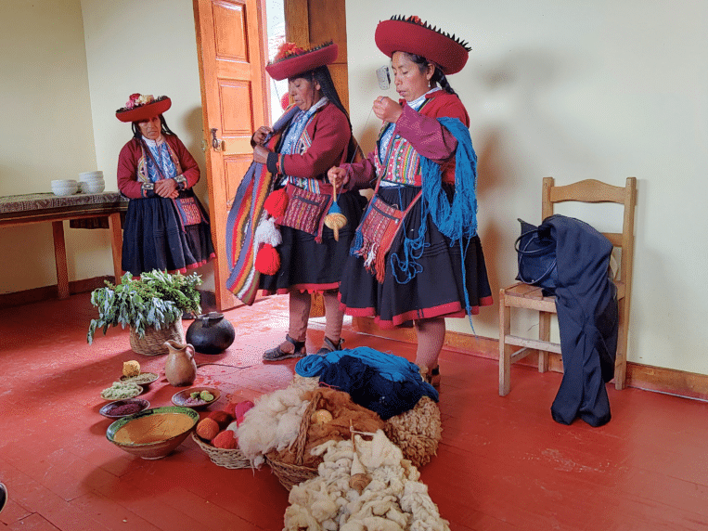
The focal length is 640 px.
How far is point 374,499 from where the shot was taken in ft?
5.76

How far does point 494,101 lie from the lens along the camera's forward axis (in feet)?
10.8

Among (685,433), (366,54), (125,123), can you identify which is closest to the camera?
(685,433)

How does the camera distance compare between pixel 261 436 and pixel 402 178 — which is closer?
pixel 261 436

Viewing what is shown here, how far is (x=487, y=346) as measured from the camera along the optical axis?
351cm

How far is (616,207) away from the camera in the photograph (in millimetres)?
2993

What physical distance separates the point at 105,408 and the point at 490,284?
2.02 meters

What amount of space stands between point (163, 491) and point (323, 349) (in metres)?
1.44

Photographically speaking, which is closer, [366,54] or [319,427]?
[319,427]

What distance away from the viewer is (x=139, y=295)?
3466mm

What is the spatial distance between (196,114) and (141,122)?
18.0 inches

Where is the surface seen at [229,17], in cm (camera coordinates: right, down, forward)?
(-88, -175, 451)

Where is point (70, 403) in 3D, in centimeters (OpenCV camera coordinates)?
(-133, 65, 296)

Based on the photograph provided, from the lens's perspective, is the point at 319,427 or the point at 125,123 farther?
the point at 125,123

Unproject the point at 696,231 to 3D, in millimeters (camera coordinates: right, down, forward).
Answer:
(1449, -143, 2787)

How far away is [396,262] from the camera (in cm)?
279

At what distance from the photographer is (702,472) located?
224 cm

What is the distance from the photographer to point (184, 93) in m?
4.71

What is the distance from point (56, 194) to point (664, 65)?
3.92m

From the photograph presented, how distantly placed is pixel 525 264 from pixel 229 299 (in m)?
2.41

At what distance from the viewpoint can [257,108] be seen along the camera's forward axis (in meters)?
4.84

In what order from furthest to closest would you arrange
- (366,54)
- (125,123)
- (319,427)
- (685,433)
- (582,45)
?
(125,123) → (366,54) → (582,45) → (685,433) → (319,427)

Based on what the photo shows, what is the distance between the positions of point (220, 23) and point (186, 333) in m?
2.15
